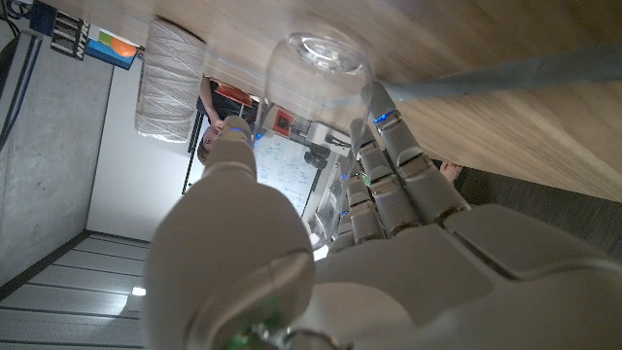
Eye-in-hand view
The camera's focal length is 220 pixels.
Which is nearest the camera out of the point at (346, 19) and the point at (77, 26)?
Answer: point at (346, 19)
Which is nearest the camera out of the point at (514, 186) and the point at (112, 216)?
Answer: point at (514, 186)
Which is nearest the camera out of the point at (497, 22) and the point at (536, 97)?
Answer: point at (497, 22)
distance from the point at (497, 22) to the point at (569, 44) (cm)? Just the number.
Answer: 2.0
